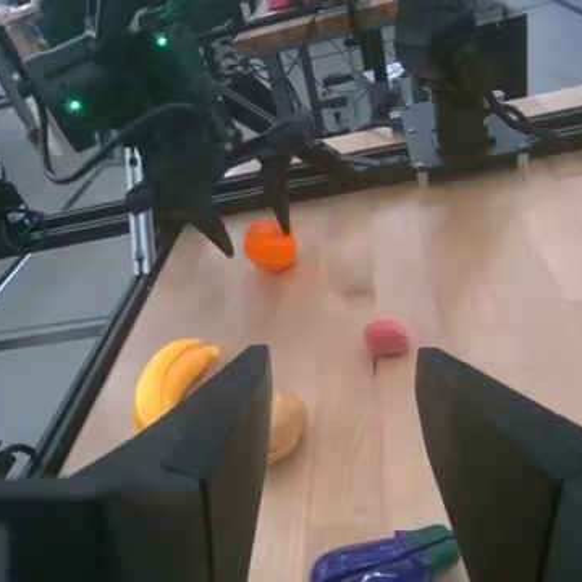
<question>If some code reports x(the orange at (267, 243)) < x(the green cap at (440, 556)) for this photo, which way across the image, left or right, does its x-axis run?</question>
<answer>right</answer>
<question>To keep the orange at (267, 243) from colliding with the green cap at (440, 556), which sideways direction in the image should it not be moved, left or right?</question>
<answer>right</answer>
